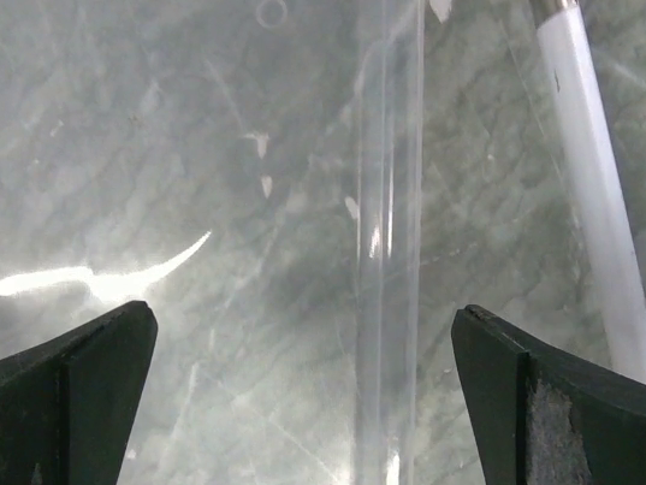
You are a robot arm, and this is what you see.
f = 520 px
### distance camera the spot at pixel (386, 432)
about 19.0 cm

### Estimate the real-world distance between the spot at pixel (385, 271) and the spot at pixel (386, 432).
about 5.9 cm

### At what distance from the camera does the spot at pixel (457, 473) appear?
about 18.7 cm

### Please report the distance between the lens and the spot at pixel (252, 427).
about 19.6 cm

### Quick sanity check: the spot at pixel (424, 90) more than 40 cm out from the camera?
no

